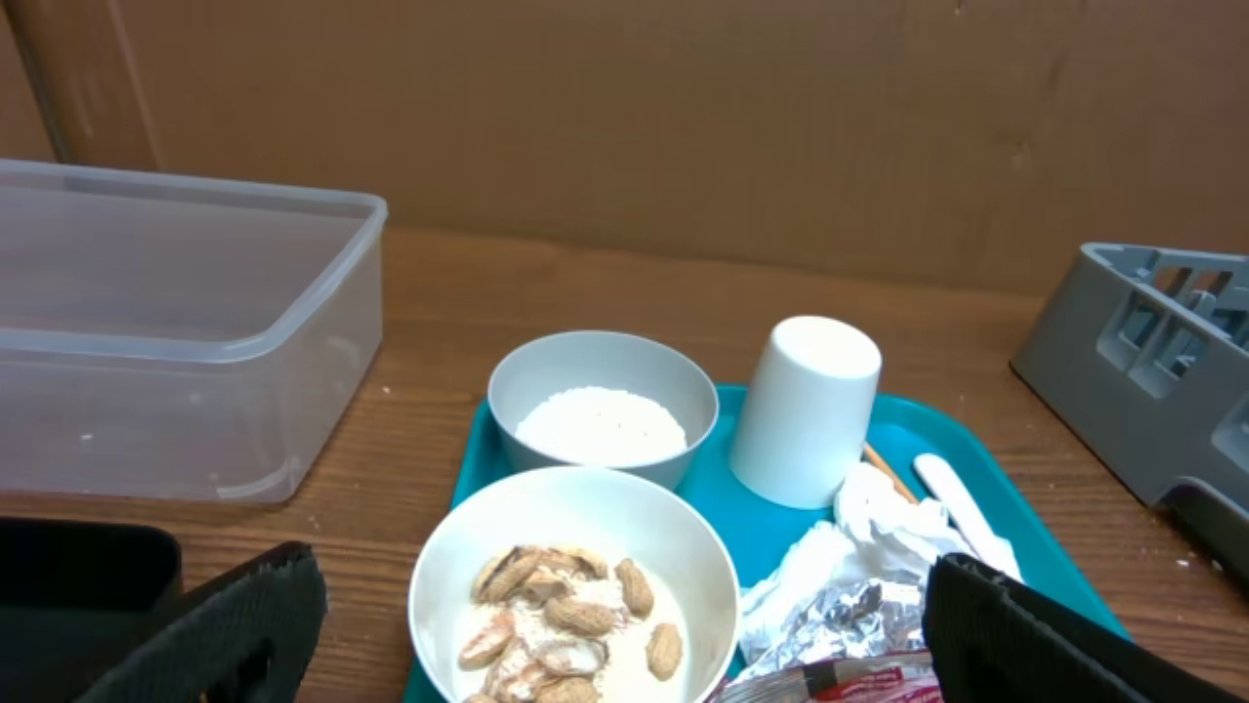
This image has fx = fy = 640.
To centre the crinkled foil wrapper in the photo, should the crinkled foil wrapper be slid right or left, as seen from the camera? left
Would the crinkled foil wrapper be cut away before the middle if you cropped the photo bit by bit from its right side? yes
